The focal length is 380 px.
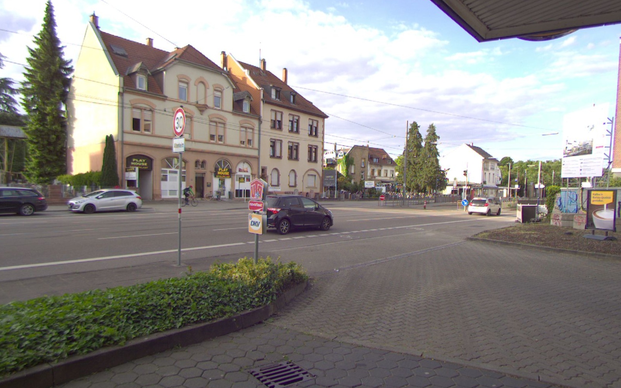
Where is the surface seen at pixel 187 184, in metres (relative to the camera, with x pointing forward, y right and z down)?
(37.74, -12.15, -0.92)

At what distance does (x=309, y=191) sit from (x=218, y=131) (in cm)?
1405

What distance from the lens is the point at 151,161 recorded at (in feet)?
115

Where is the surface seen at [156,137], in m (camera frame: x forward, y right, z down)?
(35.22, -14.12, -4.94)

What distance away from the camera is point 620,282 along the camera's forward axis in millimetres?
6602

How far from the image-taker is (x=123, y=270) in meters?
7.38

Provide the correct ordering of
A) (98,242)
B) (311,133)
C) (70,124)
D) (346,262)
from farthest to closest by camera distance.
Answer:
(311,133) > (70,124) > (98,242) > (346,262)

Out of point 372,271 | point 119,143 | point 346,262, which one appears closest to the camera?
point 372,271

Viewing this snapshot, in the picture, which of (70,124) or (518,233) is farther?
(70,124)

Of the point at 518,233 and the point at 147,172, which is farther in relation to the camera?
the point at 147,172

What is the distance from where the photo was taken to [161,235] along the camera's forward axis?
12.8 m

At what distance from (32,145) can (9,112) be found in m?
31.2

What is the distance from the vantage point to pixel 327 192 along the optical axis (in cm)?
6087

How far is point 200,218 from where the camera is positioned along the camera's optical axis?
18815 millimetres

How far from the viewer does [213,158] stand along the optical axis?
40.1 m

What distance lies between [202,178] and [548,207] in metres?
30.2

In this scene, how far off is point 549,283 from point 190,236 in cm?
1033

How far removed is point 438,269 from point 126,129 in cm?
3178

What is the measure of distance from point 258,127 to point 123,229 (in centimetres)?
3191

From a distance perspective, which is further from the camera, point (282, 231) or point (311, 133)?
point (311, 133)

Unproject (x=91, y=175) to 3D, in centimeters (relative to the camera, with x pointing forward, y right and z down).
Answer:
(3206, -1837, -144)

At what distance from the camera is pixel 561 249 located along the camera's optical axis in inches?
404

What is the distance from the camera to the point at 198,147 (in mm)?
38474
